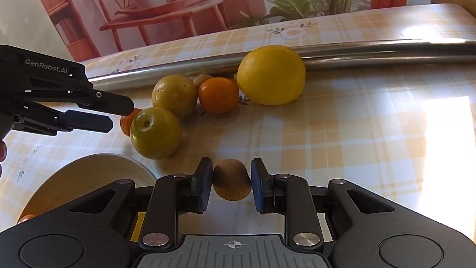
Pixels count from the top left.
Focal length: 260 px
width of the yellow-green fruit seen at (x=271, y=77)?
6.1 cm
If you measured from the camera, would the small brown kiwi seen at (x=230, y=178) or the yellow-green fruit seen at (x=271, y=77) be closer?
The small brown kiwi
